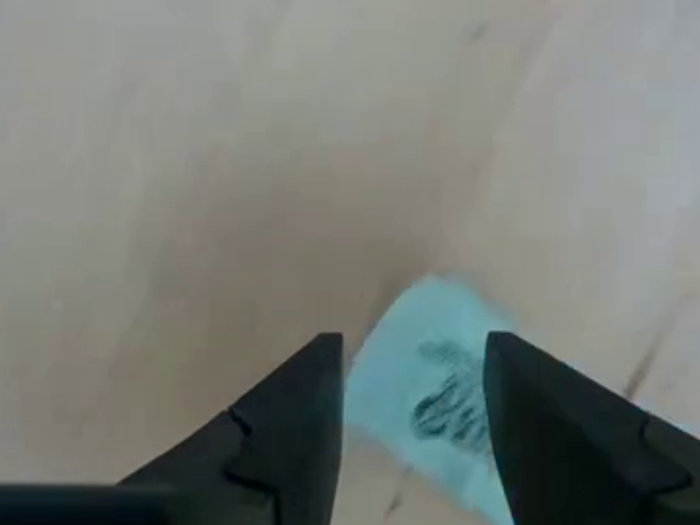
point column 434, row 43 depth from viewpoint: 5.0 inches.
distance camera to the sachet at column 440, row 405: 5.1 inches.
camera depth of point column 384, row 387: 5.0 inches.
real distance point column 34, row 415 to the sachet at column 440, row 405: 3.1 inches.
